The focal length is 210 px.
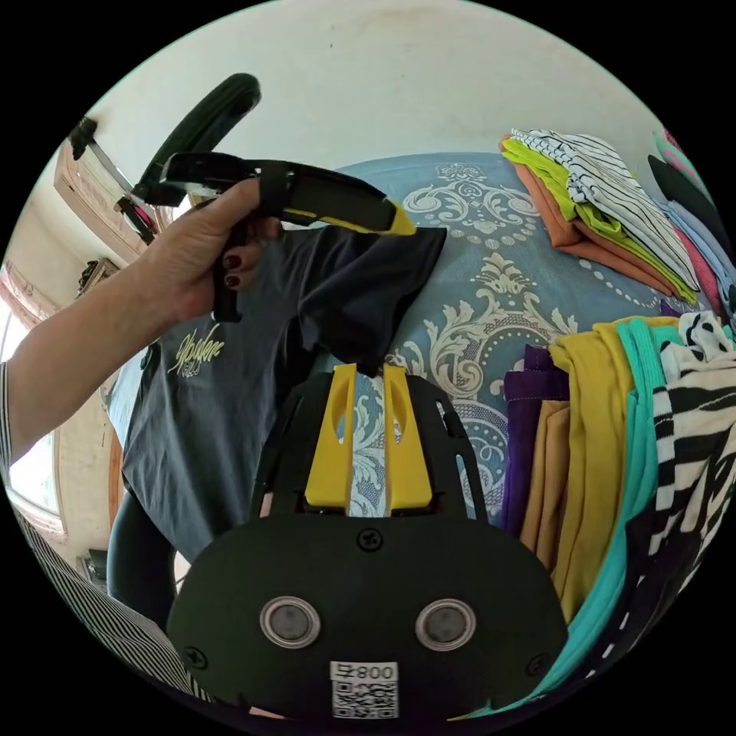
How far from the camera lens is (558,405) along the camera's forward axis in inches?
6.76

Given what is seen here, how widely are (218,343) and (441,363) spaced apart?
1.595 ft

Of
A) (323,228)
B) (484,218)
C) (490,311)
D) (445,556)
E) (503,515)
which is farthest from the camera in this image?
(323,228)

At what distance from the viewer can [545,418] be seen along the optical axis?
0.172 m

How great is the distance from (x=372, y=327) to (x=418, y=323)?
2.59 inches

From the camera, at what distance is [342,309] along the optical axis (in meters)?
0.328

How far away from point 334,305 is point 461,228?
0.296 m

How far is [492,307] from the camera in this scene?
0.873 ft

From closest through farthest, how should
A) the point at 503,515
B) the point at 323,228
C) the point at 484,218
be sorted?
the point at 503,515, the point at 484,218, the point at 323,228

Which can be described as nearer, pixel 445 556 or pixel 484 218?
pixel 445 556

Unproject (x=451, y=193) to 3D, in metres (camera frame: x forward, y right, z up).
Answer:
(0.407, 0.203, 0.455)

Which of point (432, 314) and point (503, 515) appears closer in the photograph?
point (503, 515)

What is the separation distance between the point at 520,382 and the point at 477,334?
3.62 inches

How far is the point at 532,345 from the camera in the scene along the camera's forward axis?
0.756 feet

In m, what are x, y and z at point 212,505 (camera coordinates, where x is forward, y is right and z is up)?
(0.270, -0.275, -0.229)

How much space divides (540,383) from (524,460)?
84 mm

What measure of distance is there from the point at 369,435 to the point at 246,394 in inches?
9.37

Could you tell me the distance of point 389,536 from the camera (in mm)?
46

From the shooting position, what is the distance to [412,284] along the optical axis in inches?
12.52

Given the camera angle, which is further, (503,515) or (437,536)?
(503,515)

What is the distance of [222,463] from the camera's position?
0.990 ft

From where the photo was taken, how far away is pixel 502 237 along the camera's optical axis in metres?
0.309

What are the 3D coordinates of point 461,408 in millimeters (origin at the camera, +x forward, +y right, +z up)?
(237, 107, -40)
